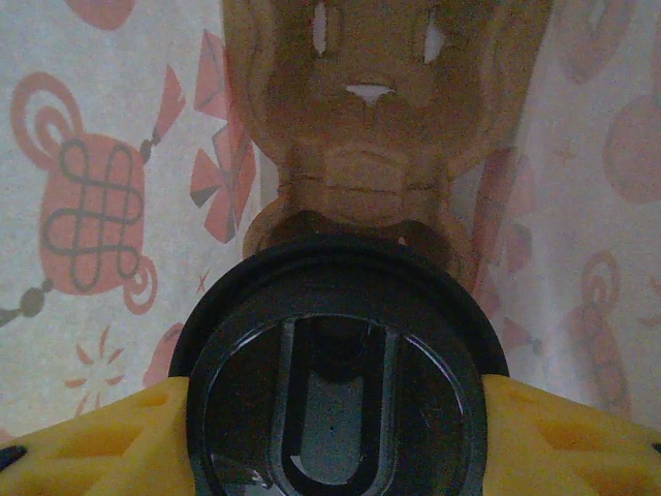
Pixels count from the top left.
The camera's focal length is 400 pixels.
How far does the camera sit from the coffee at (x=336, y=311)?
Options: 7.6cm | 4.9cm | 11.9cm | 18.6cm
7.6cm
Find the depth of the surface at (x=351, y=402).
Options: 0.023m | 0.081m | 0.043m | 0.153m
0.081m
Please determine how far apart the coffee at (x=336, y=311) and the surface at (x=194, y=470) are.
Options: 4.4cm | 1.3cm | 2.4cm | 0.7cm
4.4cm
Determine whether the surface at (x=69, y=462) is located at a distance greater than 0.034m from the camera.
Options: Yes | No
Yes
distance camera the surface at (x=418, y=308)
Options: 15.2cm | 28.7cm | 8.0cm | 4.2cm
8.0cm
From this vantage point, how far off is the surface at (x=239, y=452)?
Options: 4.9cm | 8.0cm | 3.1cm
8.0cm
